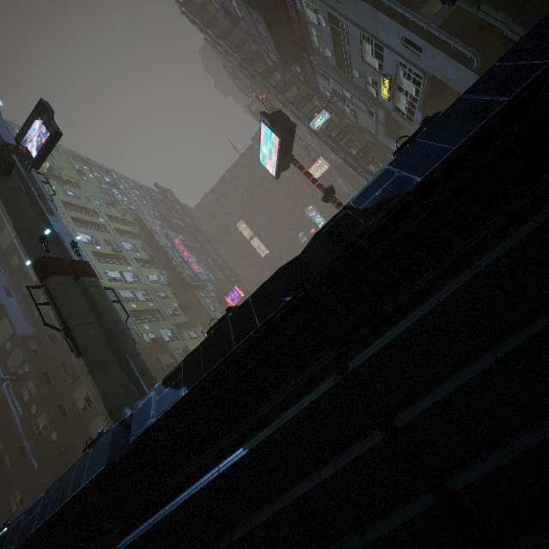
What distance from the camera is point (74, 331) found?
1039 centimetres

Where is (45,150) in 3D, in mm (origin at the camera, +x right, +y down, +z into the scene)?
(-11899, -6428, 14234)

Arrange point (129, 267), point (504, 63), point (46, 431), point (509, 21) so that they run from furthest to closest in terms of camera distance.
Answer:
point (129, 267)
point (46, 431)
point (509, 21)
point (504, 63)

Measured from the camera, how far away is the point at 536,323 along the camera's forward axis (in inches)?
135

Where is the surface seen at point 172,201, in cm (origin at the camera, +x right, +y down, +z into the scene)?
(-2239, -1616, 6047)

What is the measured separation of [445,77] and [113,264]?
3530 cm

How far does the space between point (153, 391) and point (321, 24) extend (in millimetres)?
24504

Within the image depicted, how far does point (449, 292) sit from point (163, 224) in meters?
56.4

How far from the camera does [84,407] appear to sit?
21.7m

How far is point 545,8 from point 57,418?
1266 inches

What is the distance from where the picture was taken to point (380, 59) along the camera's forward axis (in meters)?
17.1

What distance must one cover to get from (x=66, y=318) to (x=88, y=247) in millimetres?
26002

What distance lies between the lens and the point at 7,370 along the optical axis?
74.6 feet

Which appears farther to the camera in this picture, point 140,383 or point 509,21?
point 140,383

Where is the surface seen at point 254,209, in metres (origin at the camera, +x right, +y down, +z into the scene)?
(-5.10, -16.38, 69.44)

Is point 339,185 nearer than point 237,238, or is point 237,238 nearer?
point 339,185

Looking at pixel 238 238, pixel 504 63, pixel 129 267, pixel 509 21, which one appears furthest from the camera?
pixel 238 238

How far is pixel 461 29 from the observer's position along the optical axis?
12750 millimetres

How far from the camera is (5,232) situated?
88.0 feet

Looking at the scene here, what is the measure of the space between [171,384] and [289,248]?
60.4m

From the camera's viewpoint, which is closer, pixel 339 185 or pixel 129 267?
pixel 129 267

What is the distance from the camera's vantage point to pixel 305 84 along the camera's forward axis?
97.7ft

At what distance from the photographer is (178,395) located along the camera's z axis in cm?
578
